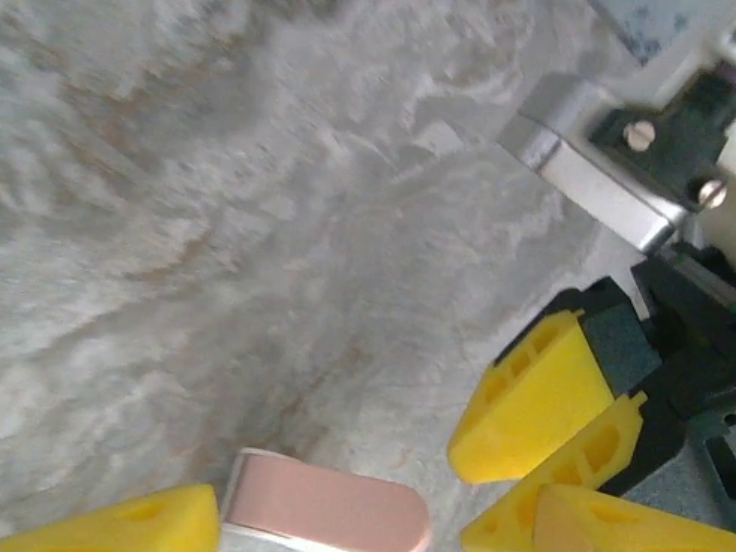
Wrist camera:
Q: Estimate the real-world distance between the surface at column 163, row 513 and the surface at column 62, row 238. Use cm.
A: about 15.4 centimetres
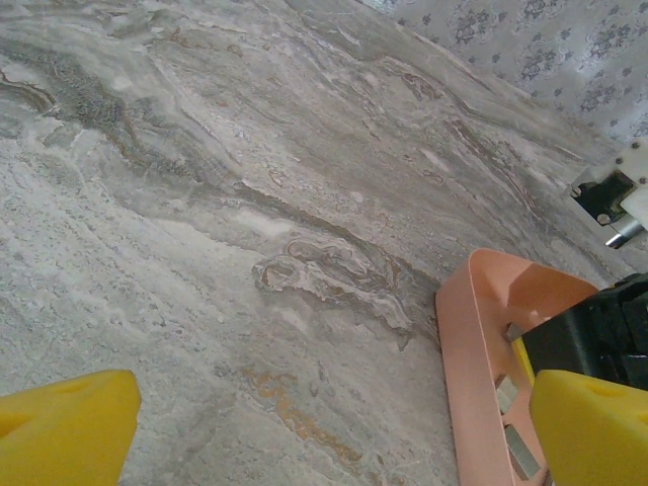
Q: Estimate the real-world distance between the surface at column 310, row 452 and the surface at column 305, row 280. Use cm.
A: about 9.2 centimetres
